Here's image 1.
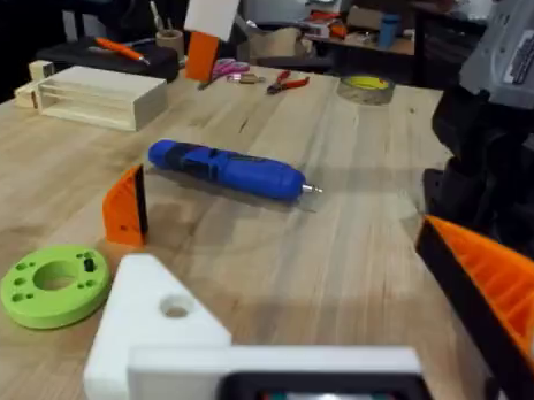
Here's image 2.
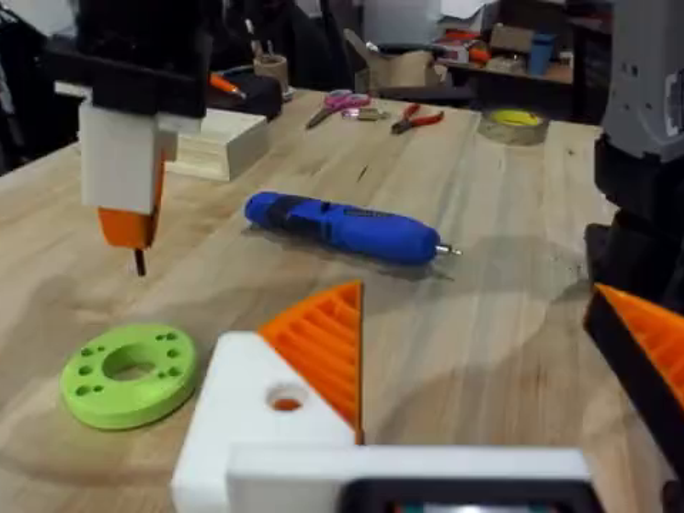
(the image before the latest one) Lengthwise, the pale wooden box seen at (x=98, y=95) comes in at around 22 centimetres.
